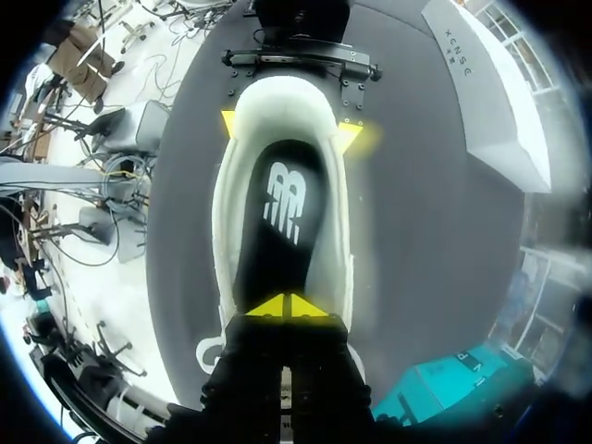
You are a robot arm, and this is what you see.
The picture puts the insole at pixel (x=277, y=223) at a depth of 145 mm.
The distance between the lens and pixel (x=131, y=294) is 980 mm.
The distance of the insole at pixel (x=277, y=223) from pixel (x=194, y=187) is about 104 mm.
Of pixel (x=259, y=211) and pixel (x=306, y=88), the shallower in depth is pixel (x=306, y=88).
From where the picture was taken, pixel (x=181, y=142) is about 179 mm away.
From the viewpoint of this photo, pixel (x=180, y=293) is 195 mm away.
